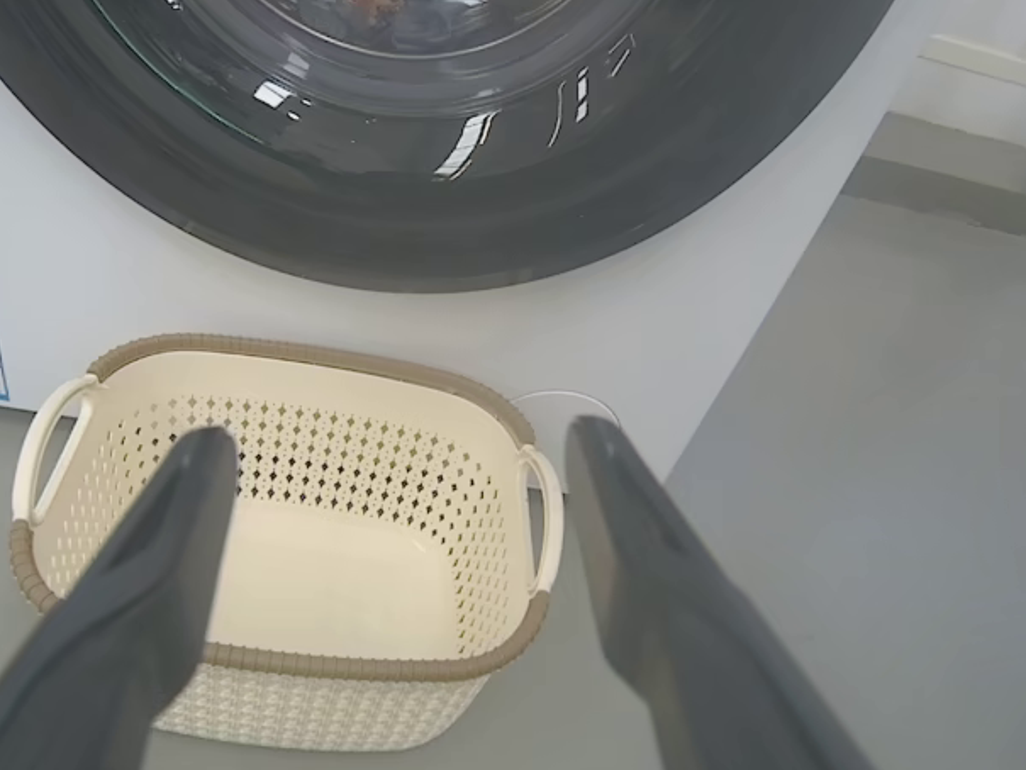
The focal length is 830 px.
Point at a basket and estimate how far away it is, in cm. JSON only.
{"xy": [382, 596], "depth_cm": 55.4}
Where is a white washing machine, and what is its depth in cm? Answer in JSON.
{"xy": [375, 19], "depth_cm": 43.8}
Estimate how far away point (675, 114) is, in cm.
41.2
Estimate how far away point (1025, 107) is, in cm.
124.9
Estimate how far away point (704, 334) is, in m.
0.53
